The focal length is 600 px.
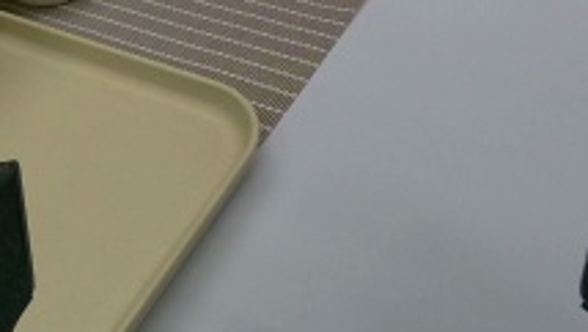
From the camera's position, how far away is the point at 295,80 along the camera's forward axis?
0.28 meters

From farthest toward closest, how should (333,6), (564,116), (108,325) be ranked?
(333,6), (564,116), (108,325)

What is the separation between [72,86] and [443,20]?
191mm

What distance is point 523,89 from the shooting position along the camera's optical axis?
0.28 m

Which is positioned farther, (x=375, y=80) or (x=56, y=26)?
(x=56, y=26)

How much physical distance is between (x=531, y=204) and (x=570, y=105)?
0.07m

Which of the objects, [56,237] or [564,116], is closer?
[56,237]

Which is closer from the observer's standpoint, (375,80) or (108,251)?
(108,251)

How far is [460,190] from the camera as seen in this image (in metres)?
0.24

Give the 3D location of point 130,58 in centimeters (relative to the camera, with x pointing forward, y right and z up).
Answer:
(26.5, -7.4, 4.9)

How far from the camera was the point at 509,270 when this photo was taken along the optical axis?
213 mm

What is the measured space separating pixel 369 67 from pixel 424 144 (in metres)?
0.06

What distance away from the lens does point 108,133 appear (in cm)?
24.6

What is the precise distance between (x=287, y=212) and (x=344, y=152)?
0.133 ft

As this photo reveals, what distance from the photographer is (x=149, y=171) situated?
0.23 metres

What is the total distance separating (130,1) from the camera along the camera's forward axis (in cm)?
32.0

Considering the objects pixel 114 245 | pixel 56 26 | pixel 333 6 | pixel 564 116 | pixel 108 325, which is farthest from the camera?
pixel 333 6

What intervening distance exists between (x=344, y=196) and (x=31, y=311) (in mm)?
118

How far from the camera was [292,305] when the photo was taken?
0.652 feet

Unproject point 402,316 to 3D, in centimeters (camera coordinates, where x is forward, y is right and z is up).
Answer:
(19.8, 3.5, -4.9)

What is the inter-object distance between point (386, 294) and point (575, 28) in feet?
0.65

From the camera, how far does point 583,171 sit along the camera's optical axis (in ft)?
0.81

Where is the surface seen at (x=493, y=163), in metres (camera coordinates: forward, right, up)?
(0.248, 0.080, 0.001)
